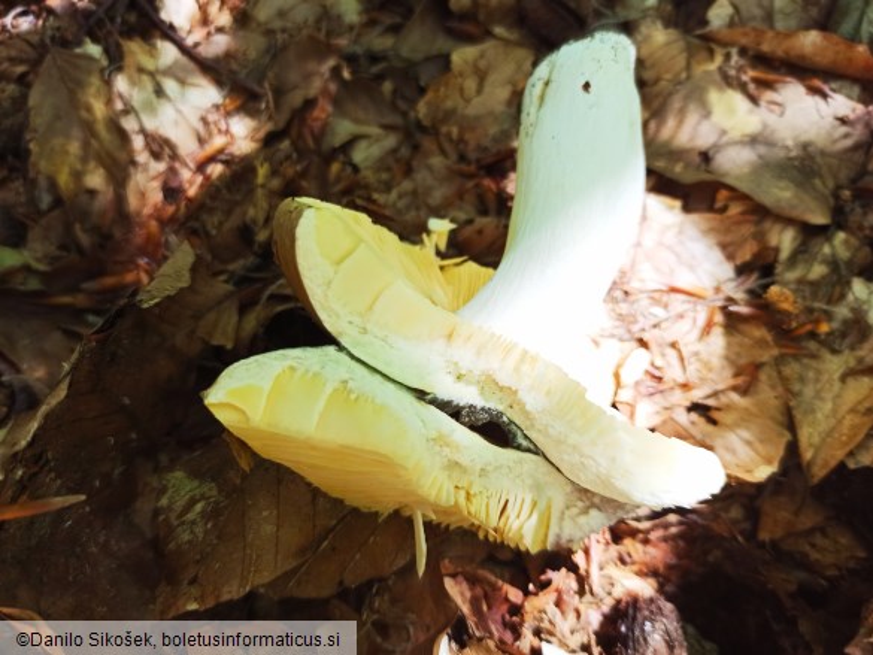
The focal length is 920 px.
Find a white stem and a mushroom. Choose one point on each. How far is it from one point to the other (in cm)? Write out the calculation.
White stem: pixel (570, 202), depth ≈ 21.0 cm
Mushroom: pixel (521, 293), depth ≈ 20.5 cm
Difference in the image plane ≈ 2.4 cm
Depth difference = 21.0 − 20.5 = 0.5 cm
Total distance = √(difference in the image plane² + depth difference²) = √(2.4² + 0.5²) = 2.5 cm
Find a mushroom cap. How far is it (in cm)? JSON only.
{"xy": [472, 355], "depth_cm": 18.4}
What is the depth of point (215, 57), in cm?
31.2
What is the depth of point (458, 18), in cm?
31.2
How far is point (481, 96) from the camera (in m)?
0.297
